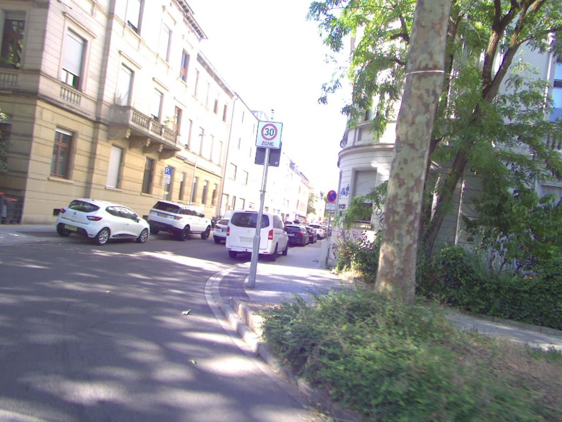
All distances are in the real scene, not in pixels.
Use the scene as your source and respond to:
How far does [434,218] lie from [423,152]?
4835 millimetres

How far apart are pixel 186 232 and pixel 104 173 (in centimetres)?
483

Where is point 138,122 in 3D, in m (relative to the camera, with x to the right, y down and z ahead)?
(-7.12, -4.23, 17.17)

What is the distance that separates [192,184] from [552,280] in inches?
955

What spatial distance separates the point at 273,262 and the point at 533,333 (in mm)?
8214

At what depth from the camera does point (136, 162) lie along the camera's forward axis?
1891 cm

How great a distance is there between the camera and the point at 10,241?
988 centimetres

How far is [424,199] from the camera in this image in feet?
13.3

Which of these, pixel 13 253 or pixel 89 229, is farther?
pixel 89 229

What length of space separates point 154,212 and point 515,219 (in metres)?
14.8

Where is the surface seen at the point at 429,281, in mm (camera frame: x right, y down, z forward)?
(3462, 1588, 8185)

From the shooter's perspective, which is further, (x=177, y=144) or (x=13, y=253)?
(x=177, y=144)

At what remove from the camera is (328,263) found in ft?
44.3

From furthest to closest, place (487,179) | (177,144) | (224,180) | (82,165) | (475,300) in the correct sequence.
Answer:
(224,180), (177,144), (82,165), (487,179), (475,300)

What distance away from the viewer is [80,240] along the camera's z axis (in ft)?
39.7

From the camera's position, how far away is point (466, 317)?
7.40 metres

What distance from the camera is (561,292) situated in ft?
22.4

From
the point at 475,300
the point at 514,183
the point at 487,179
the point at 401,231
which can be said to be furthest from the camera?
the point at 487,179

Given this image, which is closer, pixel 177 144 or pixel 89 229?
pixel 89 229

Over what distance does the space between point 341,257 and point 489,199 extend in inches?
174

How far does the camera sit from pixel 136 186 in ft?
62.8

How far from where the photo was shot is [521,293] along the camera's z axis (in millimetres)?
7196

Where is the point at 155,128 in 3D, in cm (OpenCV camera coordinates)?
(-683, -429, 1872)
